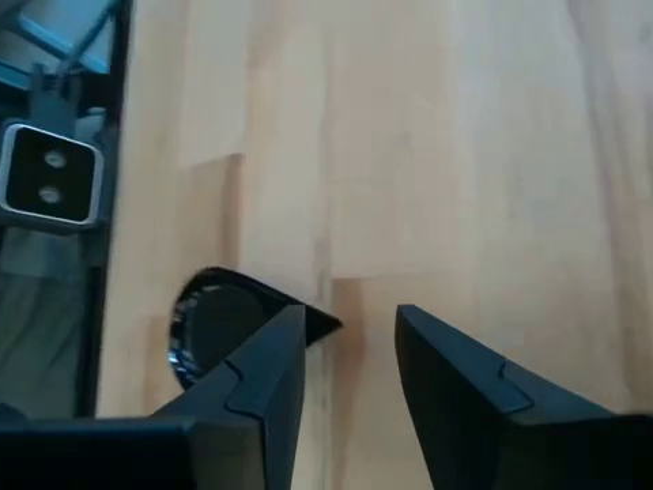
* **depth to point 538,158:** 12.1 cm
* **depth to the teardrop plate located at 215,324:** 15.6 cm
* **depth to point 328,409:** 14.4 cm
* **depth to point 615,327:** 10.6 cm
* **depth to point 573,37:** 12.1 cm
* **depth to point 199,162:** 19.9 cm
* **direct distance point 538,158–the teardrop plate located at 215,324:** 11.6 cm
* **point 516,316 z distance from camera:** 11.8 cm
